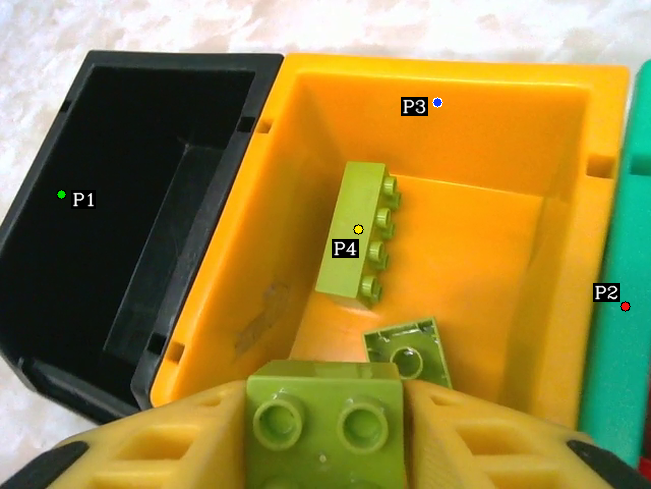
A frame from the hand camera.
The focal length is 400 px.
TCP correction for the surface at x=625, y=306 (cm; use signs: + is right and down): (7, -2)
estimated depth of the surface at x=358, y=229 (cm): 18
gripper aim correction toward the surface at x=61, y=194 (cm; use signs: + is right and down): (-14, -1)
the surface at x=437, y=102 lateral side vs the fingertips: right
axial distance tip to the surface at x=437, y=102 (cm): 9
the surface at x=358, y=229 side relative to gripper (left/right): right
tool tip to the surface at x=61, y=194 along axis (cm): 13
